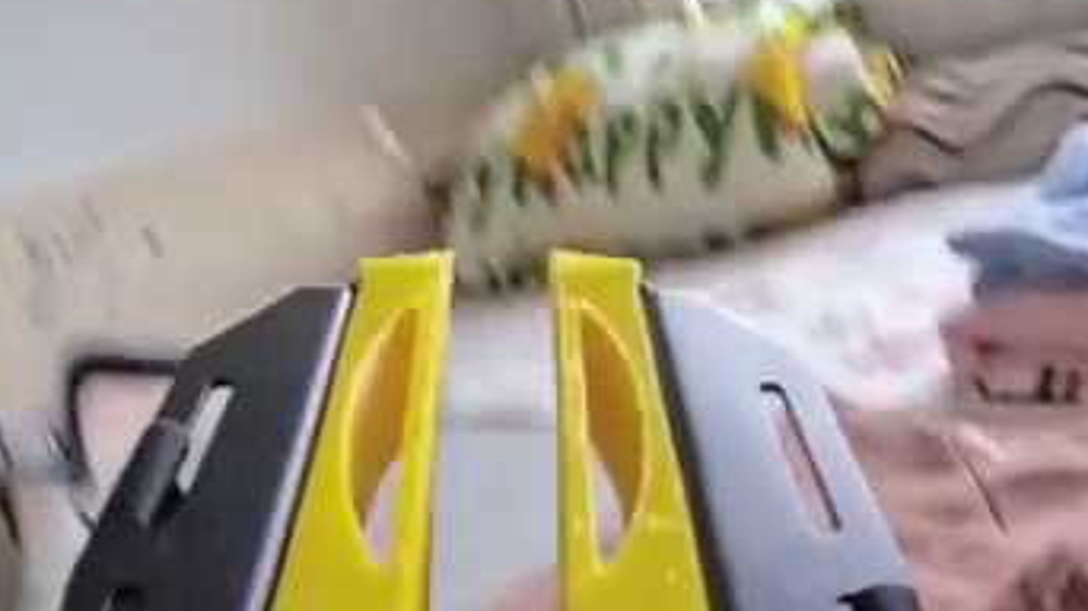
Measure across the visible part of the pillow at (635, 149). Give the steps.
Real size ≈ 125.0 cm
Edges: (450, 203), (896, 75)
Size in the image = √((896 − 450)² + (203 − 75)²) = 464 px
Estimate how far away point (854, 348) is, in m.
1.061
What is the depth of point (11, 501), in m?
1.868
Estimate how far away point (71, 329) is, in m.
2.463
